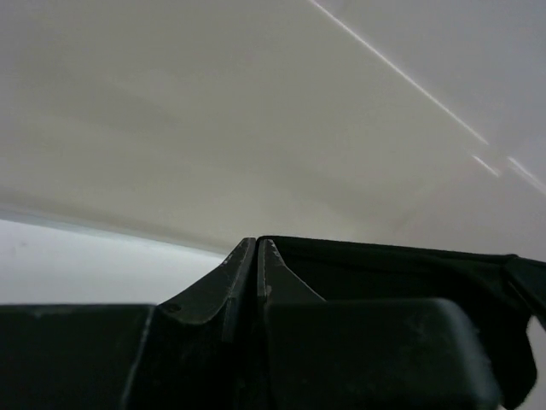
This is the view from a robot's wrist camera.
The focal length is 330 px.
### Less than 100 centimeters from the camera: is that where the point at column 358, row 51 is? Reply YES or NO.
YES.

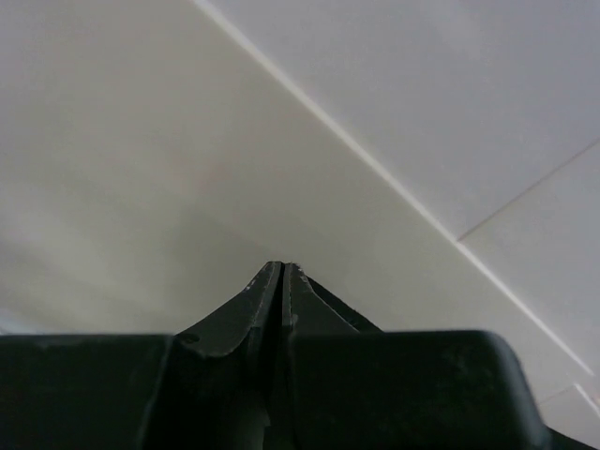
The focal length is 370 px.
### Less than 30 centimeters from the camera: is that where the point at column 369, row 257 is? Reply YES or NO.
NO.

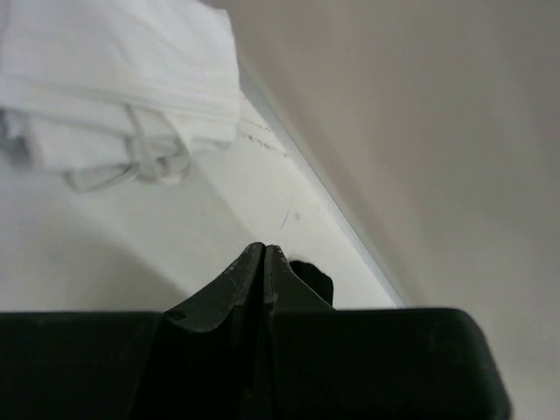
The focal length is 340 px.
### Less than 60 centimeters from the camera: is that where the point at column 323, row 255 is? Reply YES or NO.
YES.

